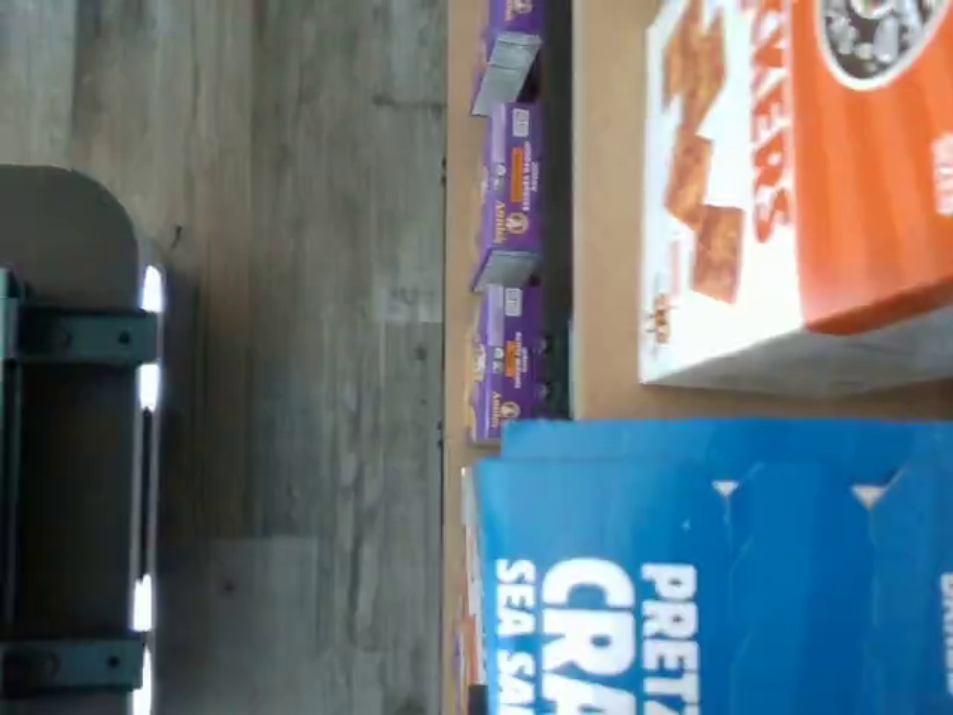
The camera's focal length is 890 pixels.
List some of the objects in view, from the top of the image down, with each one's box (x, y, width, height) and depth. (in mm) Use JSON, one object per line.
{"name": "orange and white cracker box", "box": [639, 0, 314, 396], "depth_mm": 210}
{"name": "small purple box", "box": [472, 0, 72, 116], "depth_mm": 841}
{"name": "small purple box", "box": [472, 104, 70, 186], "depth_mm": 797}
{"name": "small purple box", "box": [468, 286, 74, 159], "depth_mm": 789}

